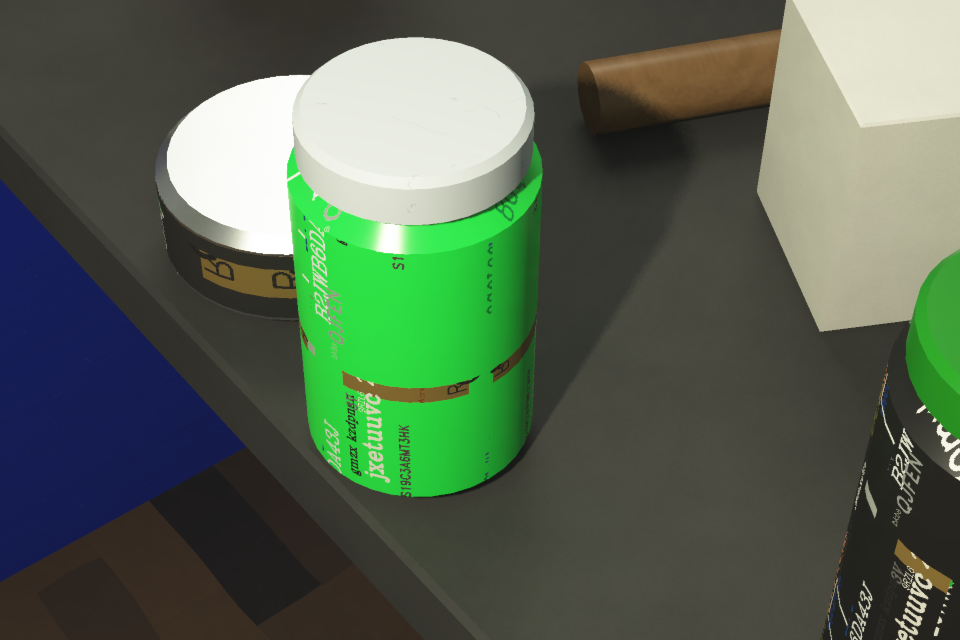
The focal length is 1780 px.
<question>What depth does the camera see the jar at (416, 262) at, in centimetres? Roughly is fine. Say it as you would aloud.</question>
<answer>forty-two centimetres</answer>
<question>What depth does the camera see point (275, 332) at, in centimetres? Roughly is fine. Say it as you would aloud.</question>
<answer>fifty-four centimetres</answer>
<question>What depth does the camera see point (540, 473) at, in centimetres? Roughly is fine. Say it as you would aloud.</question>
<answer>fifty centimetres</answer>
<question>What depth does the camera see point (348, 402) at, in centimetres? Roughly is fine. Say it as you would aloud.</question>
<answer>forty-seven centimetres</answer>
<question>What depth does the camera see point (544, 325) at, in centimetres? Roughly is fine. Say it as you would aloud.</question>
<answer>fifty-four centimetres</answer>
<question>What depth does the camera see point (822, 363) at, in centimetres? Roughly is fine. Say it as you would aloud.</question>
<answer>fifty-three centimetres</answer>
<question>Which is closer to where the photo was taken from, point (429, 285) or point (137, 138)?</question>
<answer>point (429, 285)</answer>
